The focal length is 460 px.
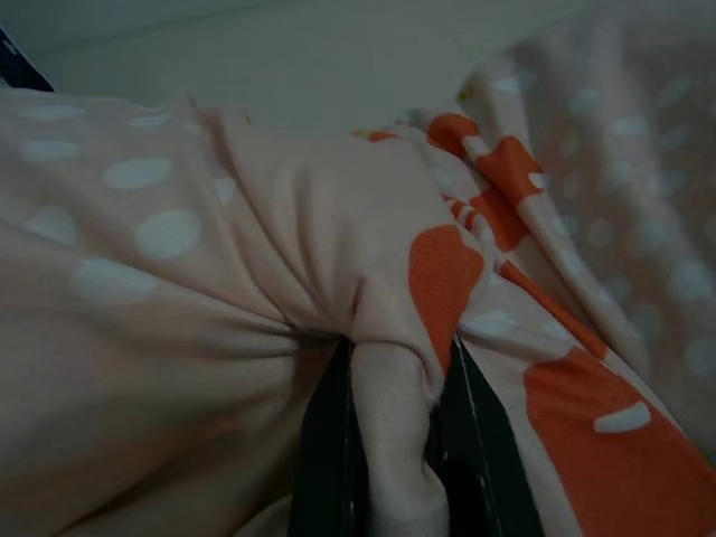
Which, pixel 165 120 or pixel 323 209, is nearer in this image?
pixel 323 209

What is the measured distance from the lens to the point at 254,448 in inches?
3.70

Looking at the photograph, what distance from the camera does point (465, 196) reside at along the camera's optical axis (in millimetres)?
172

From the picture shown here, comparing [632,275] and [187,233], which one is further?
[632,275]

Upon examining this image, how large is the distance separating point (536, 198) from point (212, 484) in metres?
0.136

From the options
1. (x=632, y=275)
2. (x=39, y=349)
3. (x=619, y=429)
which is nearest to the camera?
(x=39, y=349)

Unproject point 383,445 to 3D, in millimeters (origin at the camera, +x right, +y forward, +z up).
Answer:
(3, 66, -26)

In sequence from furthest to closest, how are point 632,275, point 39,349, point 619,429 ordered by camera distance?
point 632,275
point 619,429
point 39,349

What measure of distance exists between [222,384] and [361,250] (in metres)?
0.041

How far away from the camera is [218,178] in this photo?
111 millimetres

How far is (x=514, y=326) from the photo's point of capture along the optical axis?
4.59 inches

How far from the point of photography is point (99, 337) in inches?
3.30

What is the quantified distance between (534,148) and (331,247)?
0.404 feet

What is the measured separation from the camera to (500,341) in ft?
0.357

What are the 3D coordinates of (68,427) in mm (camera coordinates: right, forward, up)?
(-53, 81, -28)

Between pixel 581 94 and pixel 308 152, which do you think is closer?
pixel 308 152

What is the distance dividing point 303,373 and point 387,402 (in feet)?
0.108

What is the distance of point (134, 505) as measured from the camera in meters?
0.089

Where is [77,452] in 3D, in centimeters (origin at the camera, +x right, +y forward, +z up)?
(-5.3, 8.4, -3.4)

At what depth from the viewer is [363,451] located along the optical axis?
2.66 inches

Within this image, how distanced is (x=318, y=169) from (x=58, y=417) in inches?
2.77

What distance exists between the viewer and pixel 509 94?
187 millimetres

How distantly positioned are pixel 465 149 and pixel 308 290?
4.75 inches
